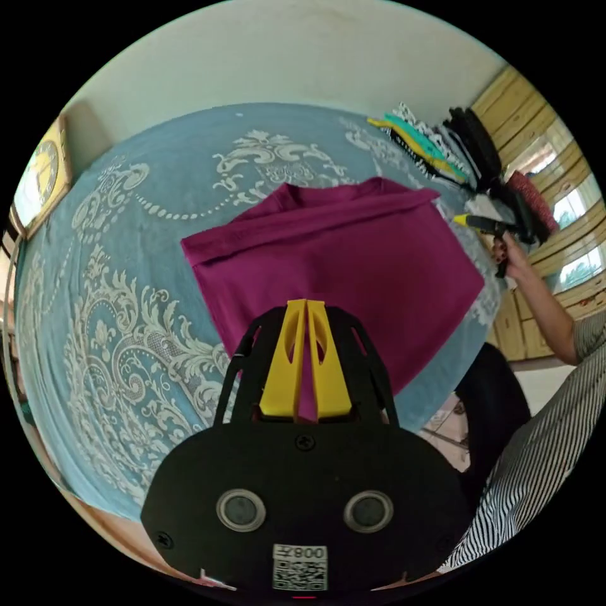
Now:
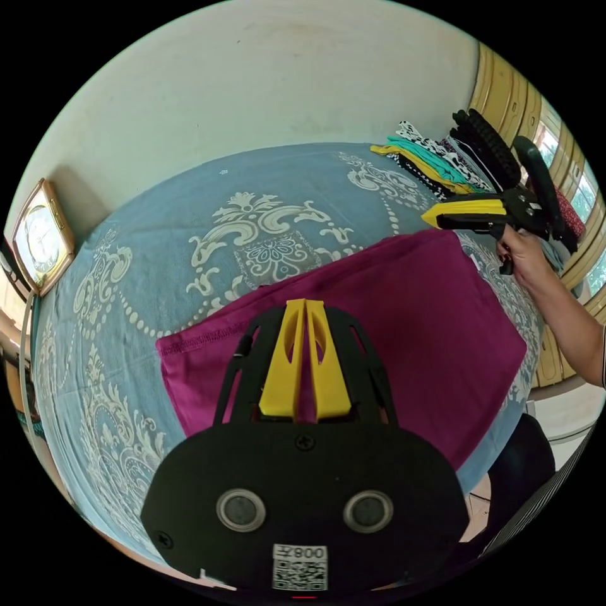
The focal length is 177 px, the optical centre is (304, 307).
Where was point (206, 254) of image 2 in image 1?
[230, 166]
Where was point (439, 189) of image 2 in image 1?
[420, 161]
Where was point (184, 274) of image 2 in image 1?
[209, 177]
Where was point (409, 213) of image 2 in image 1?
[391, 170]
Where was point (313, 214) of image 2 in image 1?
[317, 153]
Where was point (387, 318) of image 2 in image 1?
[372, 221]
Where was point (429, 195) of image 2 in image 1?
[411, 163]
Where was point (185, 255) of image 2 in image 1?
[210, 165]
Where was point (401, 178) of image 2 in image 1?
[390, 146]
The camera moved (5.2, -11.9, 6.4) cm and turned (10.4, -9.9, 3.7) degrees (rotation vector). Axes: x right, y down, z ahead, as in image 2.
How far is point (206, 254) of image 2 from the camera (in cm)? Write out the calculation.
In image 1: (230, 166)
Lens distortion: too large to triangulate
Depth ≈ 24.7 cm
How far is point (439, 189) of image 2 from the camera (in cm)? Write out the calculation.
In image 1: (420, 161)
Lens distortion: too large to triangulate
Depth ≈ 37.4 cm
